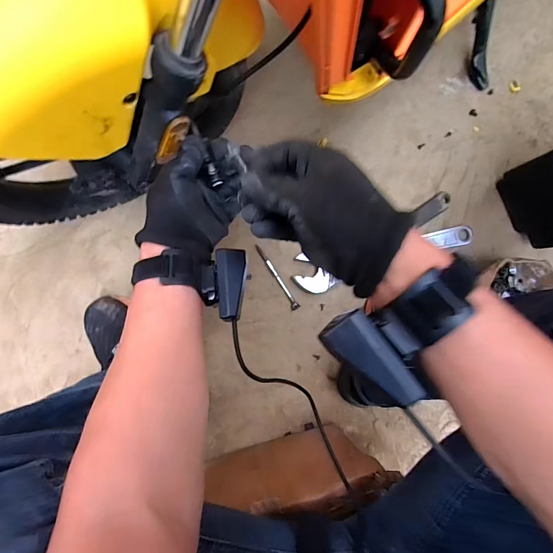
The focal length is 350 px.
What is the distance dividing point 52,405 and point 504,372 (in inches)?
14.44

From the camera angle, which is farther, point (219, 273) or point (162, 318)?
point (219, 273)

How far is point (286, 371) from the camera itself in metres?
0.645

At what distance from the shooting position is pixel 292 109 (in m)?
0.676

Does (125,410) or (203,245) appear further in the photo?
(203,245)

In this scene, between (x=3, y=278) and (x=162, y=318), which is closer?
(x=162, y=318)

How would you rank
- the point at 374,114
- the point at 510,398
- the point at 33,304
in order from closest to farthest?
the point at 510,398 → the point at 33,304 → the point at 374,114

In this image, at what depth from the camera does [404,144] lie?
2.248ft

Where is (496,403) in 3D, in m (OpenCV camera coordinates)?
(0.125, 0.072, 0.195)

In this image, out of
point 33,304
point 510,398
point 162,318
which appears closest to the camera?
point 510,398

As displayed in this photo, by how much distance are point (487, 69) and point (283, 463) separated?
843 millimetres

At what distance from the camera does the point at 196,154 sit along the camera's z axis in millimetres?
353

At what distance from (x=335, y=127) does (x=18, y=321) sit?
0.674m

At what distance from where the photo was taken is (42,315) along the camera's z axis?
0.621m

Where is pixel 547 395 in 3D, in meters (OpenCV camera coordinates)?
(0.144, 0.063, 0.183)

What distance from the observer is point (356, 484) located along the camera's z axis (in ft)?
1.468

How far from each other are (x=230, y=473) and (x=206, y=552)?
0.855 ft

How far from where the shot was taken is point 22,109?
0.857 feet

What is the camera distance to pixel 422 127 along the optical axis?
69.0 cm

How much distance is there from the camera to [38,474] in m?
0.223

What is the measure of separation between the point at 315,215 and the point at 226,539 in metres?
0.276

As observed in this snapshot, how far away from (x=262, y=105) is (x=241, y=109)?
0.042 meters

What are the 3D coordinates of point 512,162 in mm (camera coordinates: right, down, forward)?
(474, -228, 697)
